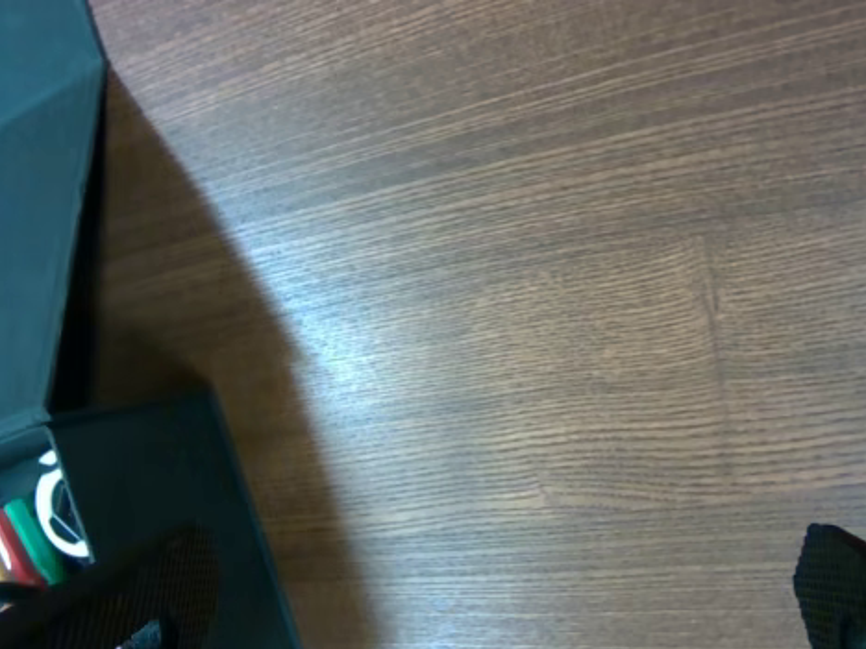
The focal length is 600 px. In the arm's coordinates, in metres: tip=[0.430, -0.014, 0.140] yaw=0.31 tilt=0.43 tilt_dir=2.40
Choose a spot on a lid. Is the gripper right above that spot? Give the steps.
Lid: pixel (10, 52)
Going straight down, the gripper lands at: (594, 396)
Error right in the picture ≈ -0.296 m
Error up in the picture ≈ 0.160 m
Picture right, in the arm's axes = (cos(yaw), sin(yaw)) = (cos(0.31), sin(0.31)) = (0.952, 0.305)
Picture up, in the arm's axes = (-sin(yaw), cos(yaw)) = (-0.305, 0.952)
Move = error right · picture right + error up · picture up = -0.296 · (0.952, 0.305) + 0.160 · (-0.305, 0.952) = (-0.331, 0.062) m
New position = tip + move = (0.430, -0.014) + (-0.331, 0.062) = (0.099, 0.048) m
Length of the move = √((-0.331)² + 0.062²) = 0.337 m
Lined up (within 0.02 m)? 0.337 ≥ 0.02, so no
